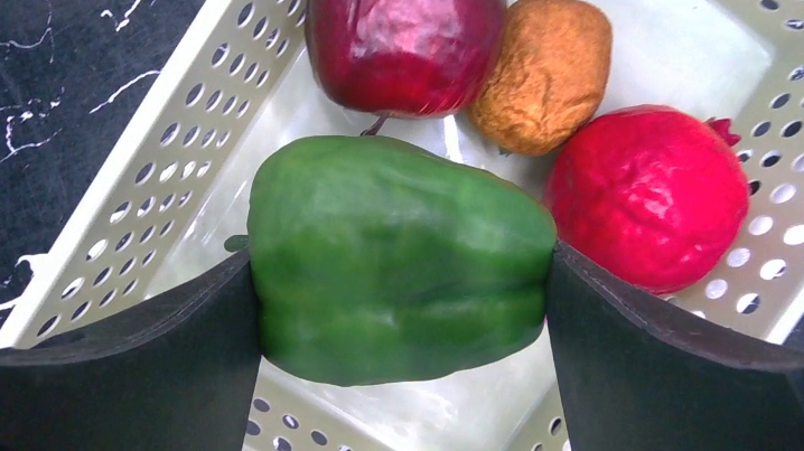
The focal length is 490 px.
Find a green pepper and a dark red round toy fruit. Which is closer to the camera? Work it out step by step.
Green pepper: at (402, 243), depth ≈ 11.4 cm
Dark red round toy fruit: at (646, 185), depth ≈ 16.7 cm
Comparison: 11.4 < 16.7
Closer to the camera: green pepper
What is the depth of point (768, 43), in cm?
22.9
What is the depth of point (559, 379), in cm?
12.6
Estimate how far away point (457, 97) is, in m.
0.17
